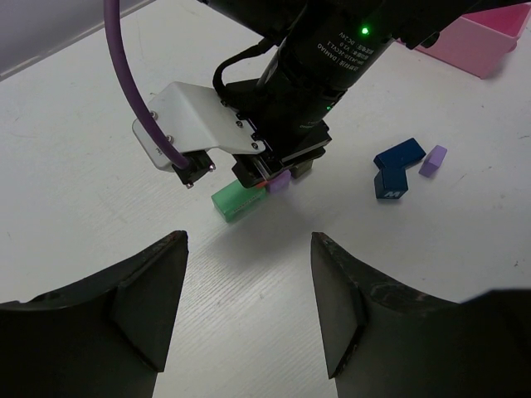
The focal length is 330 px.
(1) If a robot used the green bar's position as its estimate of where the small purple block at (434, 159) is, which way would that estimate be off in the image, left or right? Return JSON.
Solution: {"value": "left"}
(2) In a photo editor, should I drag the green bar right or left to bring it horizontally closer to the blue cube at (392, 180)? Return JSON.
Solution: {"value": "right"}
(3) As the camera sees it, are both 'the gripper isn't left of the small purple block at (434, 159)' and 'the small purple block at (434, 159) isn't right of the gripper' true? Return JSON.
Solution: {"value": "no"}
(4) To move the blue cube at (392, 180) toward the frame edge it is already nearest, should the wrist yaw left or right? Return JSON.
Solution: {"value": "left"}
